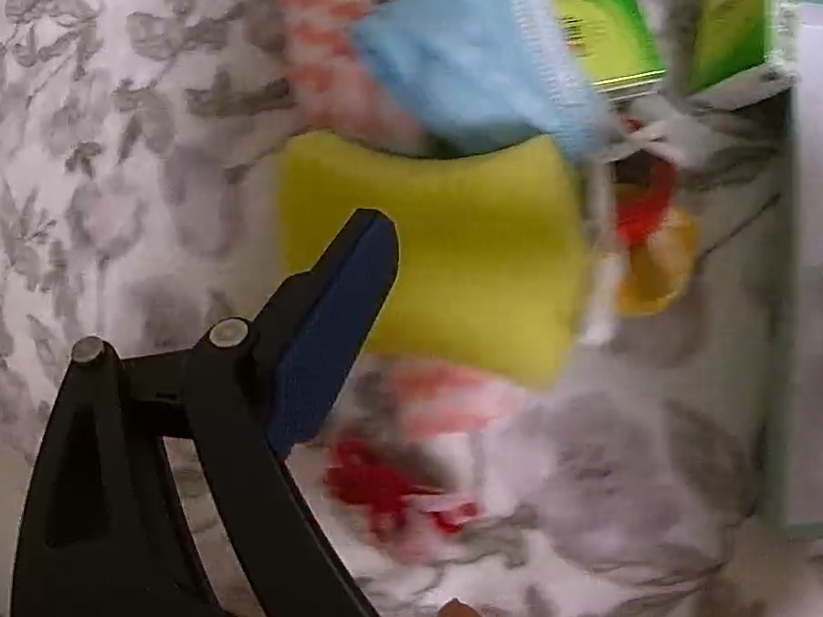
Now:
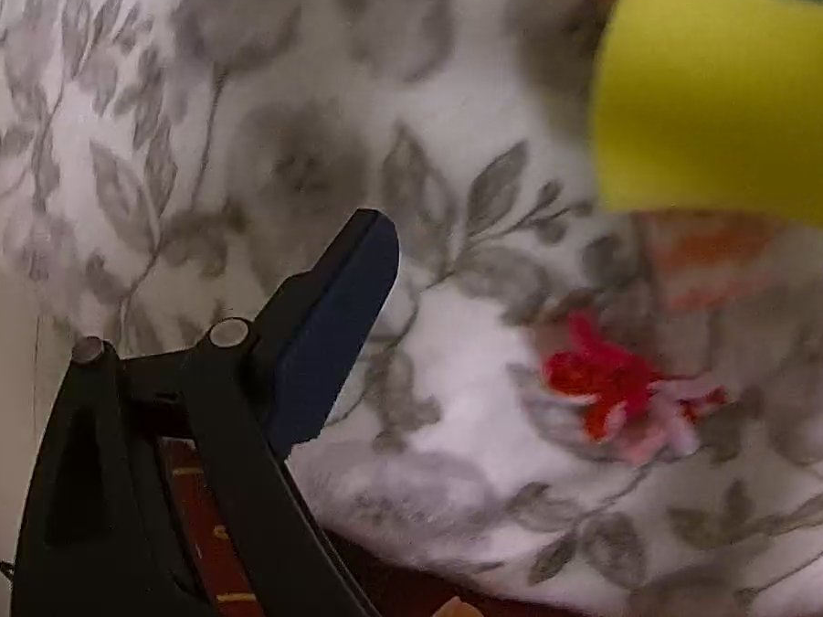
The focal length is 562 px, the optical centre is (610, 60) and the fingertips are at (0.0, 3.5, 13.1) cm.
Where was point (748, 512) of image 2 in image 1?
[553, 612]
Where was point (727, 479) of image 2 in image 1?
[522, 583]
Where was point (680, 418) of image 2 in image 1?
[431, 526]
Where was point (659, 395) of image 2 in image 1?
[411, 506]
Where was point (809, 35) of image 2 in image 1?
[405, 208]
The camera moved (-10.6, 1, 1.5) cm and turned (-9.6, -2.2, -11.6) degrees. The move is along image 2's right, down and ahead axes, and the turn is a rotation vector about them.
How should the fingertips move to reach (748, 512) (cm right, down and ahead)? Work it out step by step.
Same point in image 1: (553, 612)
Lens distortion: too large to triangulate
Depth ≈ 15.3 cm
Right of the camera ≈ 5.1 cm
Down from the camera ≈ 16.7 cm
Offset = (right, down, depth) - fingertips = (5.1, 16.7, 15.3) - (0.0, 3.5, 13.1) = (5.1, 13.2, 2.2) cm
Is that point where the fingertips would close? no
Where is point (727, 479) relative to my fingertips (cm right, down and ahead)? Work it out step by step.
Same point in image 1: (522, 583)
Lens distortion: too large to triangulate
Depth ≈ 15.8 cm
Right of the camera ≈ 4.2 cm
Down from the camera ≈ 15.1 cm
Offset = (right, down, depth) - fingertips = (4.2, 15.1, 15.8) - (0.0, 3.5, 13.1) = (4.2, 11.6, 2.7) cm
Is that point where the fingertips would close? no
